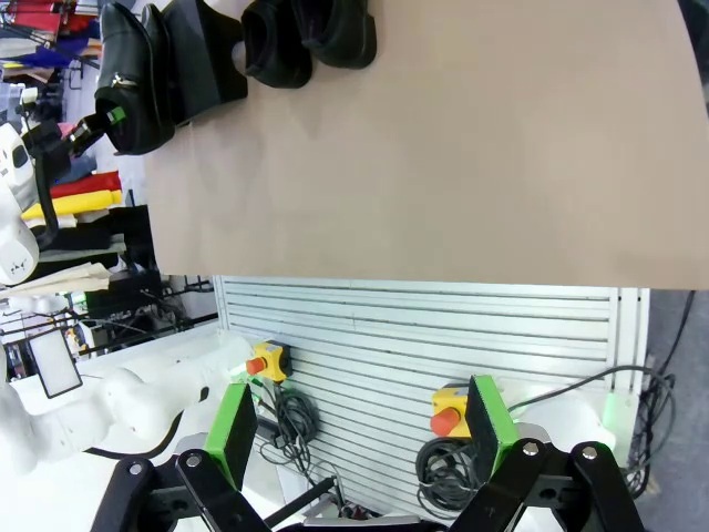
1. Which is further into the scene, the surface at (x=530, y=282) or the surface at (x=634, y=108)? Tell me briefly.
That would be the surface at (x=530, y=282).
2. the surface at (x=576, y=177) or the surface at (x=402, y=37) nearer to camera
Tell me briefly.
The surface at (x=576, y=177) is closest.
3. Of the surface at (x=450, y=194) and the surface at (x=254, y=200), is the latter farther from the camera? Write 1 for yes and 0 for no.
1
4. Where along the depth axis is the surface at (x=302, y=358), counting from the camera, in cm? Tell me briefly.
Estimated at 92.3 centimeters.
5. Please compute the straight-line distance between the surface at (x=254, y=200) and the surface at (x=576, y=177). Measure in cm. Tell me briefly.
53.4 centimeters or so.
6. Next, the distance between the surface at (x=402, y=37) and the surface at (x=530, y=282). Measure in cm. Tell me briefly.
Somewhere around 34.4 centimeters.
